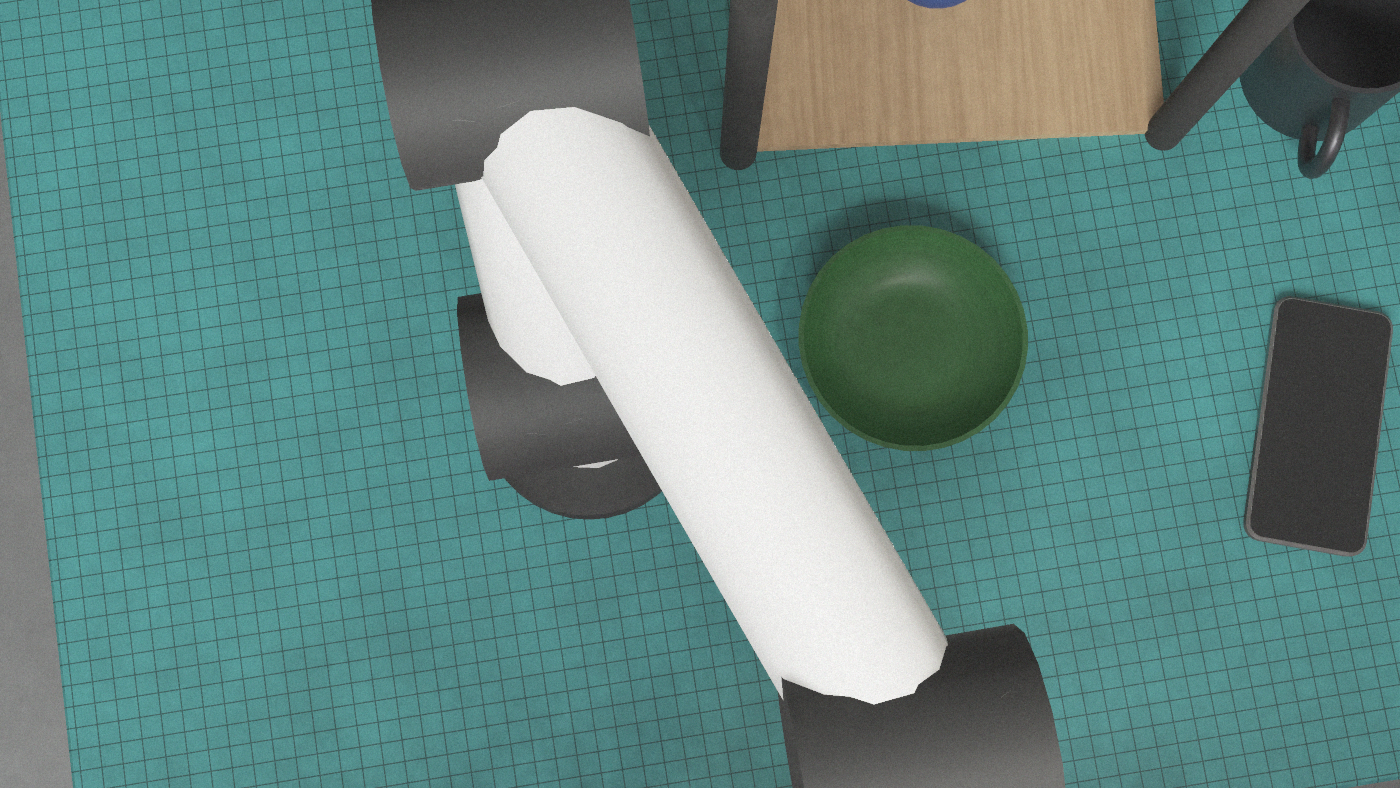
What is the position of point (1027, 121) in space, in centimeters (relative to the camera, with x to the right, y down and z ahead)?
(19.1, -15.9, 107.5)

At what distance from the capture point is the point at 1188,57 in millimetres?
1090

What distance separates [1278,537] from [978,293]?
0.22 m

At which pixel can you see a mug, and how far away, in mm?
[1342, 54], 1087 mm

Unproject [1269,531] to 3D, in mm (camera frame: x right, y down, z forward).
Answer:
(321, 77, 1039)

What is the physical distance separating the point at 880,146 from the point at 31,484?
39.43 inches

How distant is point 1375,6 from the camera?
106.1 centimetres

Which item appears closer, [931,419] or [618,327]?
[618,327]

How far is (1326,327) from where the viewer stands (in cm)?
105.8

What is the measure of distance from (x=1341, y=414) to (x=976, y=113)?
27.0 cm

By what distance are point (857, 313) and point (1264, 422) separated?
0.784 feet

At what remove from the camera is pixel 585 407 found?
0.87 m

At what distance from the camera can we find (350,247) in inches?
42.04

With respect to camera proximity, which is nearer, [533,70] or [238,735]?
[533,70]

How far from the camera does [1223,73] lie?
947 millimetres

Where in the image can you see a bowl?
(913, 338)

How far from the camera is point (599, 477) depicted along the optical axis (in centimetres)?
101.3

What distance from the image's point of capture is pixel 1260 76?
1056mm

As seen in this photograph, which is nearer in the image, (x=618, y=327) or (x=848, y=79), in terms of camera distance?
(x=618, y=327)
